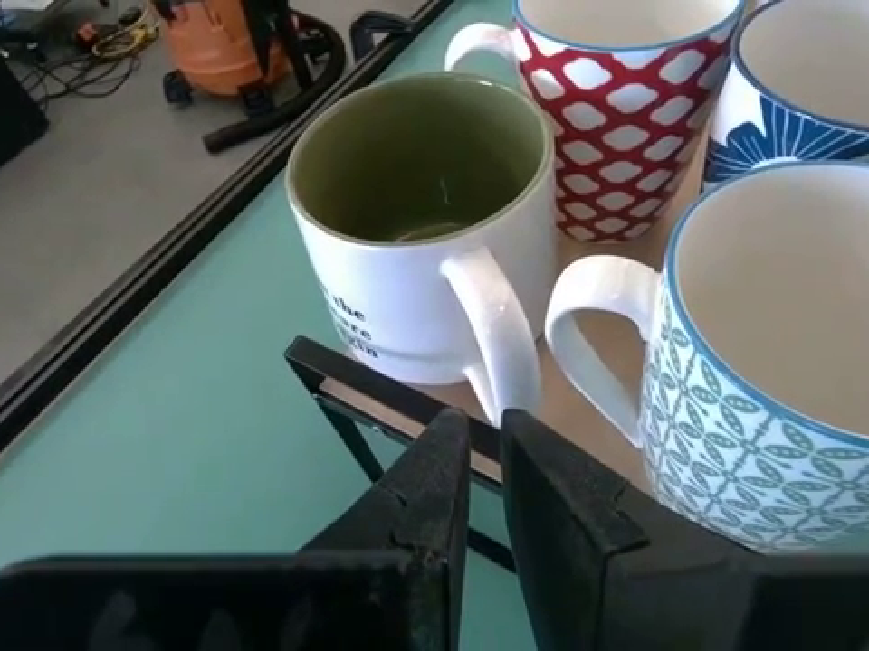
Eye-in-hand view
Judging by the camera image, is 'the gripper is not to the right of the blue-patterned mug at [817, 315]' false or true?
true
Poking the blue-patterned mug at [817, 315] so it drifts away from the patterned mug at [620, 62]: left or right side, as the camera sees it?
left
